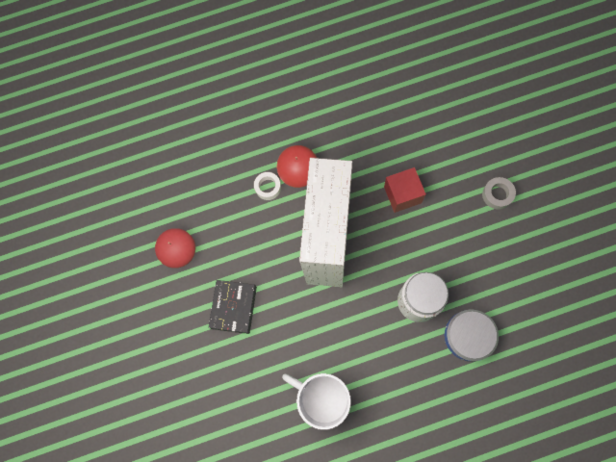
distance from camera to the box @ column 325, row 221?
87.0 cm

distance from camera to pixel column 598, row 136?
110.3 cm

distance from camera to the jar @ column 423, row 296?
94.2 cm

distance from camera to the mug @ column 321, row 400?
100.7 cm

